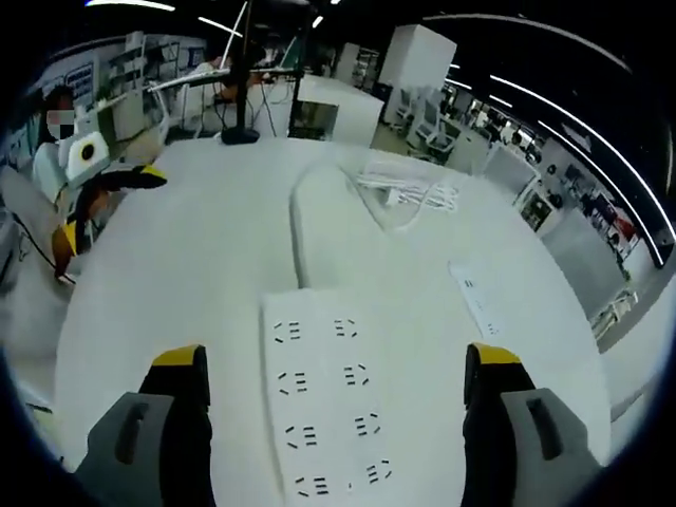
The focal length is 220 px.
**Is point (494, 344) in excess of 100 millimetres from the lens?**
Yes

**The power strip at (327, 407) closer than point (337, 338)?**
Yes

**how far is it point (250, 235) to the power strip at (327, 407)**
224 millimetres

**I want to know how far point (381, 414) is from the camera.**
141 millimetres

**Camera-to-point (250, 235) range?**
278 millimetres

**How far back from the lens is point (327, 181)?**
411 millimetres

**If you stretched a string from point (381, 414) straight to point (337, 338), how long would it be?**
76 millimetres

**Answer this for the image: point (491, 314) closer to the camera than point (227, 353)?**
No

